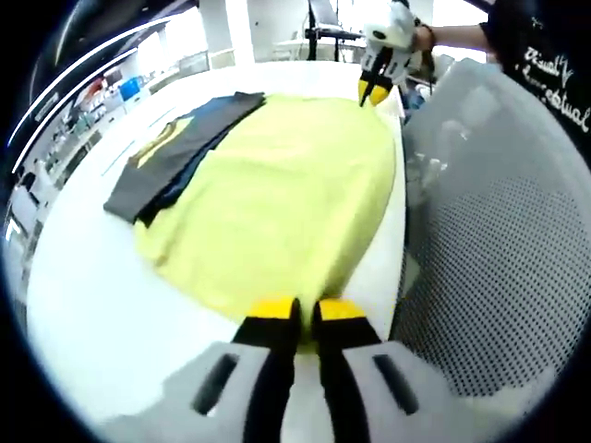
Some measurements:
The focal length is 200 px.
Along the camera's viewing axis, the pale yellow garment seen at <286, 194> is 7.1 in out.
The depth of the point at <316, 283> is 5.1 in.
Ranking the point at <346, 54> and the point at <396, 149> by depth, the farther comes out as the point at <346, 54>.
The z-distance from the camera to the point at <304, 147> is 8.7 in.
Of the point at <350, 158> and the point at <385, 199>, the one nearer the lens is the point at <385, 199>.
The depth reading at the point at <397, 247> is 5.6 in.
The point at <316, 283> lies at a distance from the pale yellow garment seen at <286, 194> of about 3.4 in.
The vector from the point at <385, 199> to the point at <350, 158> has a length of 2.6 in.
